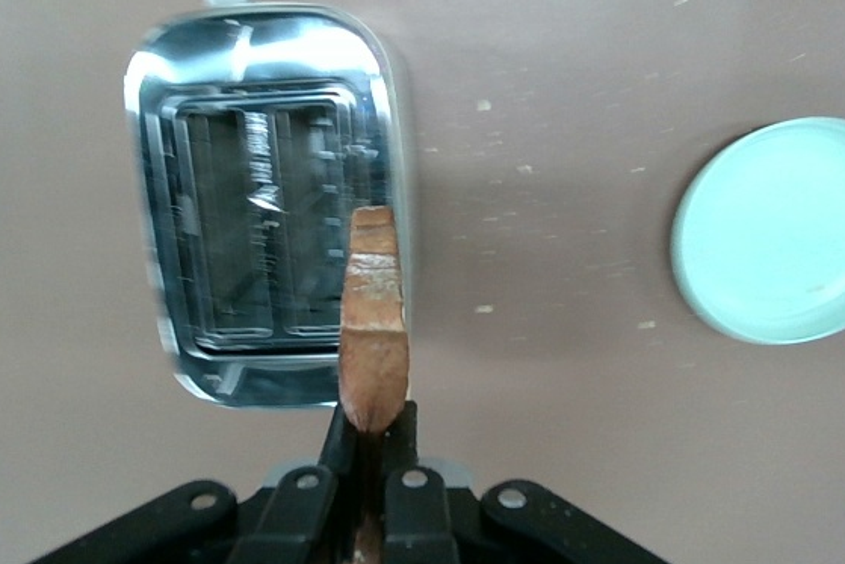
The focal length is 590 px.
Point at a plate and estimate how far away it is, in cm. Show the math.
Location: (780, 232)
Opposite edges: (780, 123), (780, 343)
Size in pixels = 343 - 123 = 220 px
Physical size ≈ 19.4 cm
Distance = focal length * physical size / size in pixels = 590 * 19.4 / 220 = 52.0 cm
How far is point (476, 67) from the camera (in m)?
0.49
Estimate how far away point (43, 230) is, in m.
0.55
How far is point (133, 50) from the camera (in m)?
0.50
